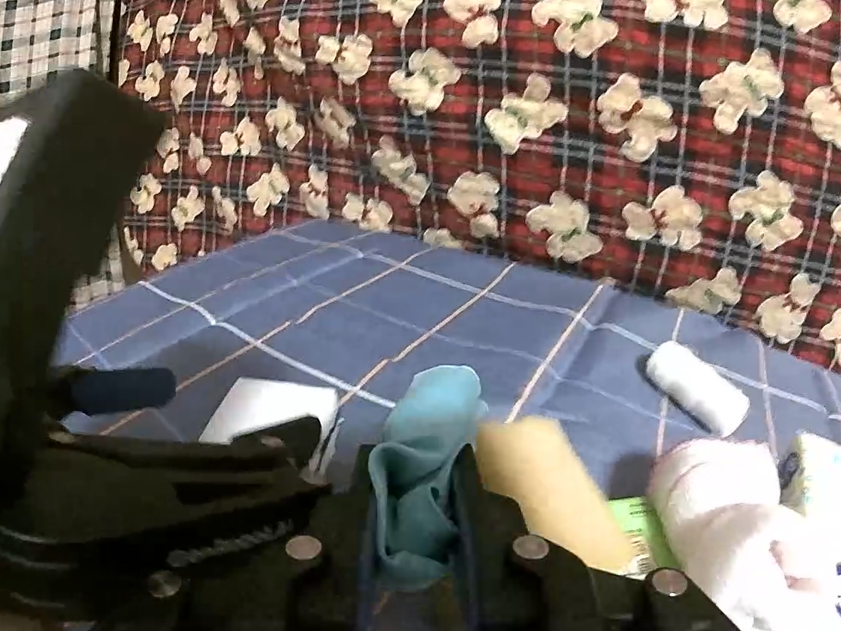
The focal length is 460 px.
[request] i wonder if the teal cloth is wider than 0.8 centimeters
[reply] Yep
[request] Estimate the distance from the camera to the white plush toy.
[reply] It's 11.4 centimeters away.
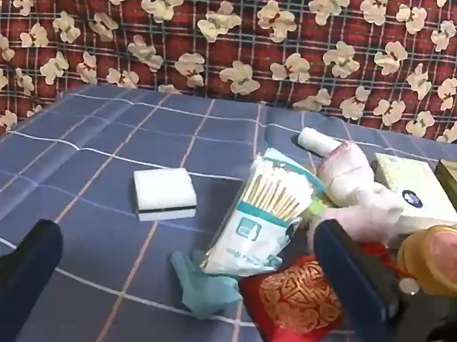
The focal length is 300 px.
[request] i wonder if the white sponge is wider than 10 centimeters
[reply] Nope
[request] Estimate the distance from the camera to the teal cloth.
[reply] It's 19.9 centimeters away.
